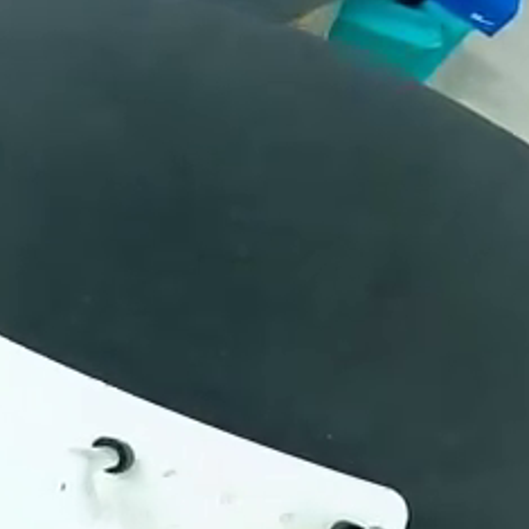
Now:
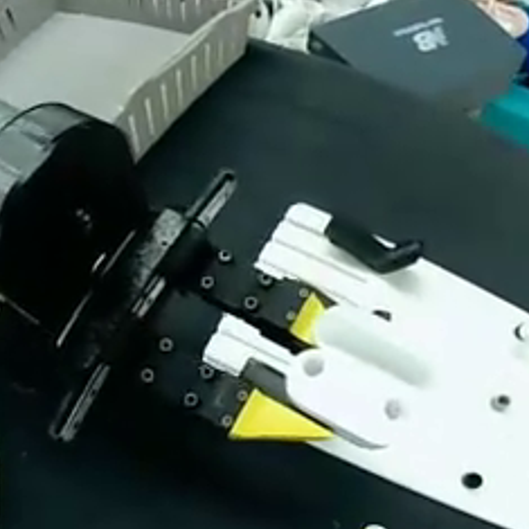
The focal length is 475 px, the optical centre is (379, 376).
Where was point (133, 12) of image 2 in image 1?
out of view
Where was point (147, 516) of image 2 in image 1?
out of view
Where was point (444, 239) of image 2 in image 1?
out of view
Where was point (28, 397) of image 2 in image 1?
out of view
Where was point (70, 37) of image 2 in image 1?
out of view
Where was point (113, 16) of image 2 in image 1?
out of view
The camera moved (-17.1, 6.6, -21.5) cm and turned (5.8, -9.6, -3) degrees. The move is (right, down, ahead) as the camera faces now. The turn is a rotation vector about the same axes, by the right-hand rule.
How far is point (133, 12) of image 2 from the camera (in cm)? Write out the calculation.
In image 1: out of view, so can't triangulate
Depth by eye ≈ 36.3 cm
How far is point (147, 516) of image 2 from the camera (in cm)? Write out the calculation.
In image 1: out of view, so can't triangulate
Depth by eye ≈ 28.1 cm
